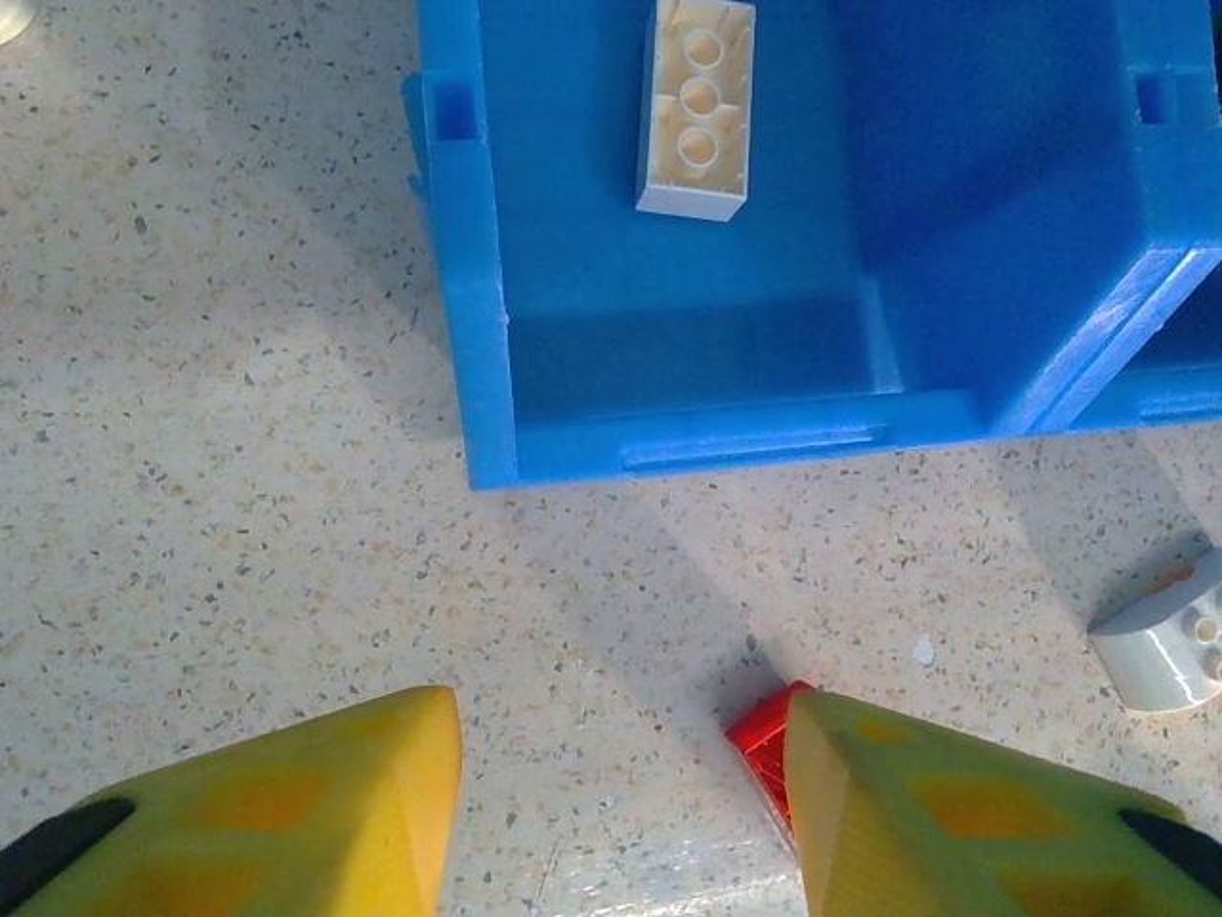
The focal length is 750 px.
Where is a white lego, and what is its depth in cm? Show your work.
Location: (701, 39)
Edge pixels: (644, 107), (749, 112)
Apparent span = √((749 - 644)² + (112 - 107)²) = 105 px
Real span ≈ 3.3 cm
Distance = focal length × real span / apparent span = 750 × 3.3 / 105 = 23.6 cm
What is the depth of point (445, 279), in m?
0.131
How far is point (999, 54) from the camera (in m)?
0.187
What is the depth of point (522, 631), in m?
0.236
